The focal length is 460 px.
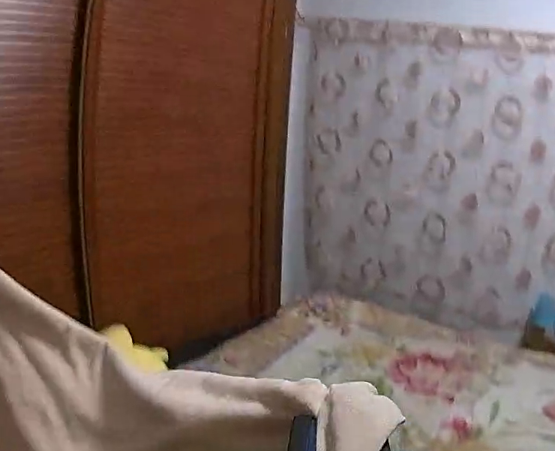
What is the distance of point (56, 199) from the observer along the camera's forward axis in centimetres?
103.3

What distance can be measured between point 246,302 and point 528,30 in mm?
1786

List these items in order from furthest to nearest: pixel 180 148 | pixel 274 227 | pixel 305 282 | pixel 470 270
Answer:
pixel 305 282 > pixel 470 270 > pixel 274 227 > pixel 180 148

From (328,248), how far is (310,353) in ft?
4.056

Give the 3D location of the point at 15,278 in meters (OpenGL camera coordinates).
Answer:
(-0.614, -0.094, -0.955)

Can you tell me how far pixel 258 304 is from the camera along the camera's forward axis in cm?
172.0

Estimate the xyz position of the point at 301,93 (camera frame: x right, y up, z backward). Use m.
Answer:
(0.118, 0.756, -2.579)

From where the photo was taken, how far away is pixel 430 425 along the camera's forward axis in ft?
3.412

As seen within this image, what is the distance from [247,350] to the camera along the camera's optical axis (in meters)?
1.368

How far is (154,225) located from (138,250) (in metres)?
0.085

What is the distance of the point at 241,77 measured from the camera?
1.474 m

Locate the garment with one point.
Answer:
(78, 424)

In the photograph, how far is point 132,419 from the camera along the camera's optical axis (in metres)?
0.129

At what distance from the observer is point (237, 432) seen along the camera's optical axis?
0.115m

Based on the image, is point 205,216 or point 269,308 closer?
point 205,216

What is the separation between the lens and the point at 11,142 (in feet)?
2.993

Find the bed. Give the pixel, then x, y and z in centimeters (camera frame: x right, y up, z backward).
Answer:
(490,401), at (60.2, -48.8, -114.6)

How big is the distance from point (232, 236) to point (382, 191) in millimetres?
1096
